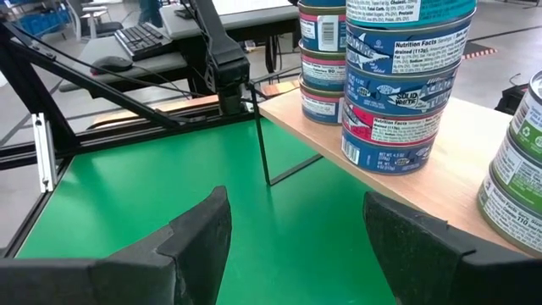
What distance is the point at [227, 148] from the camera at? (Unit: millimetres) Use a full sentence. The estimated depth of the point at [227, 148] from the camera is 559 mm.
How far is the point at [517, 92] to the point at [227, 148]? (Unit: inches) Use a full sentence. Between the point at [517, 92] and the point at [227, 148], the distance is 70.3 in.
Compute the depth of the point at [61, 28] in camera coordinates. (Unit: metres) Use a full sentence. From where the picture was taken, the point at [61, 28] is about 4.236 m away.
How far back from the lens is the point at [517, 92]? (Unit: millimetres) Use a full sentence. The point at [517, 92] has a depth from the camera of 1520 mm.
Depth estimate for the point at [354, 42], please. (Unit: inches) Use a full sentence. The estimated depth of the point at [354, 42] from the camera is 7.8 in.
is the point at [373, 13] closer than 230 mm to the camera yes
